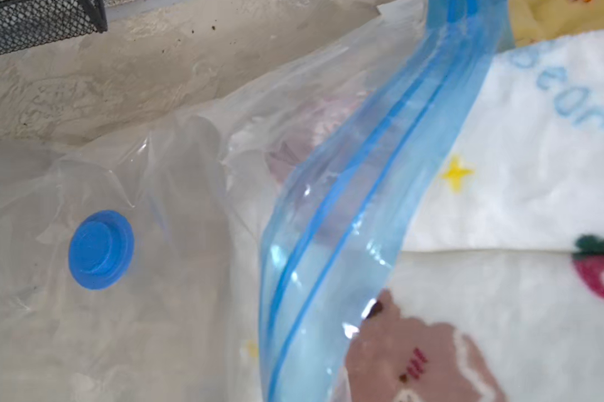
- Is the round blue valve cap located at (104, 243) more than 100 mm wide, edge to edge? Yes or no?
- no
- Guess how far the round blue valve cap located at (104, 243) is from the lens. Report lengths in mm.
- Seen from the camera, the round blue valve cap located at (104, 243) lies at a depth of 301 mm.
